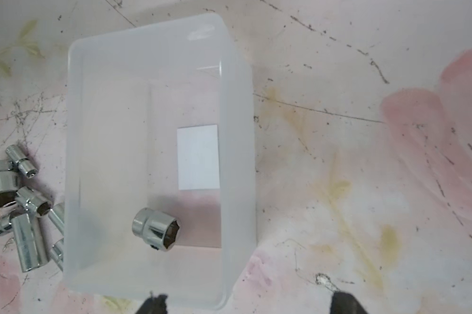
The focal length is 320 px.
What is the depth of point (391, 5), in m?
0.210
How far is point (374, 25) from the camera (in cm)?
21.2
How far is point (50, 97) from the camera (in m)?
0.307
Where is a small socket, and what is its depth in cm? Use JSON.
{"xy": [156, 227], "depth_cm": 23.0}
